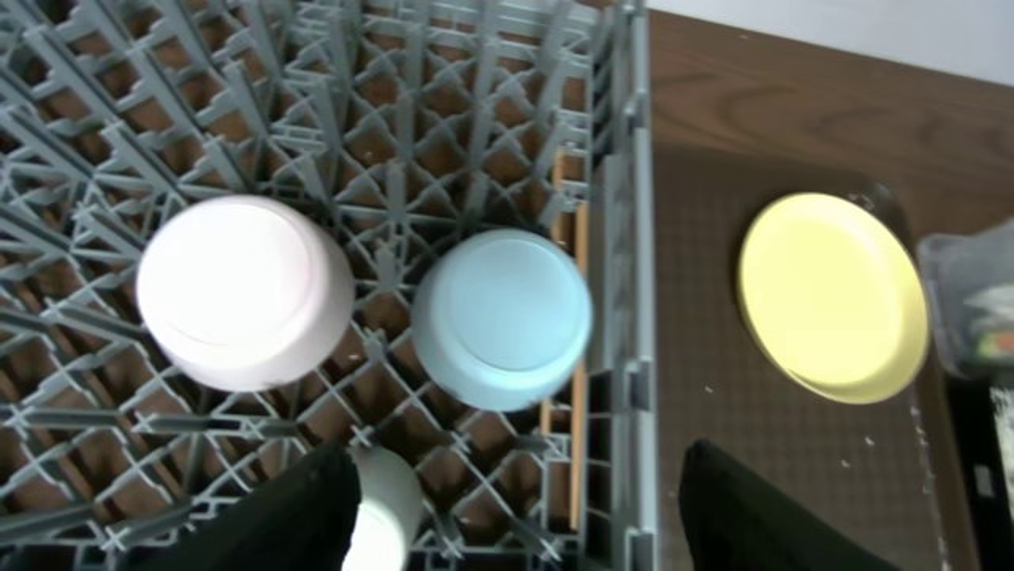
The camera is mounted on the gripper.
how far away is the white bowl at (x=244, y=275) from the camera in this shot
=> 28.0 cm.
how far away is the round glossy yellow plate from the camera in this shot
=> 45.8 cm.
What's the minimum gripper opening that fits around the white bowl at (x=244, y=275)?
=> 11.1 cm.
